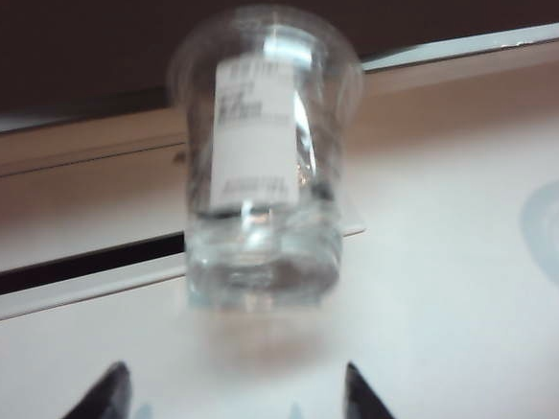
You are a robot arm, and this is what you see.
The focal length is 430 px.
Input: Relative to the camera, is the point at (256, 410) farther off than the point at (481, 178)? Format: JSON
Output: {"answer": false}
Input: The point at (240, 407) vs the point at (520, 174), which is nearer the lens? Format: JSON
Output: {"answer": "point at (240, 407)"}
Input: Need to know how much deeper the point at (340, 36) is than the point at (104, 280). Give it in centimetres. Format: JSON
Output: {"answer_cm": 9.7}
